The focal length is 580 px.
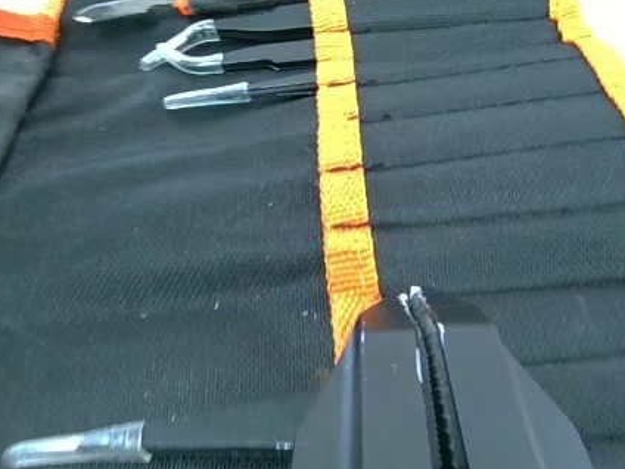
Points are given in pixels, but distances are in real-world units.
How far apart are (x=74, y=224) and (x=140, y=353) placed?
43mm

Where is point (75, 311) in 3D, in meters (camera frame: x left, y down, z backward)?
(0.050, 0.016, -0.125)

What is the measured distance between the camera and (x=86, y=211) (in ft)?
0.474

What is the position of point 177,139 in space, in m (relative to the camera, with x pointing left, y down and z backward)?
(0.036, -0.025, -0.160)

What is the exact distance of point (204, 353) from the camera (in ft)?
0.375

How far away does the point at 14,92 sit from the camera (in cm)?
17.6

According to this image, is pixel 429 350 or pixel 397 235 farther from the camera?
pixel 397 235

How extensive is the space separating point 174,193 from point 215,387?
54mm

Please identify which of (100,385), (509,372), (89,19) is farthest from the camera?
(89,19)

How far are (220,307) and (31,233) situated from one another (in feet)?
0.183

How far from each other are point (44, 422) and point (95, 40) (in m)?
0.132

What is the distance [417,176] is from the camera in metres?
0.132

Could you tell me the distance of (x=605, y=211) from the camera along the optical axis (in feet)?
0.381

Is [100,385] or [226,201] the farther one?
[226,201]

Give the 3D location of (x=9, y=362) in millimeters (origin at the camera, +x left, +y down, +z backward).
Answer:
(62, 26, -120)

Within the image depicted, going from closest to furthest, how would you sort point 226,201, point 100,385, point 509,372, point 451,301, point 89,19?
point 509,372, point 451,301, point 100,385, point 226,201, point 89,19

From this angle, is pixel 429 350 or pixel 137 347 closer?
pixel 429 350

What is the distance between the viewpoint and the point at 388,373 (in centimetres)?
6.7

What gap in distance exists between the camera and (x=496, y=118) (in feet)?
0.463

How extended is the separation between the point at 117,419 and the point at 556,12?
0.157 metres

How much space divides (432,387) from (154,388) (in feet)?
0.209

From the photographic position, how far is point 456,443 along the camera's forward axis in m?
0.058

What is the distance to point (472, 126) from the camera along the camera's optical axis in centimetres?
14.0
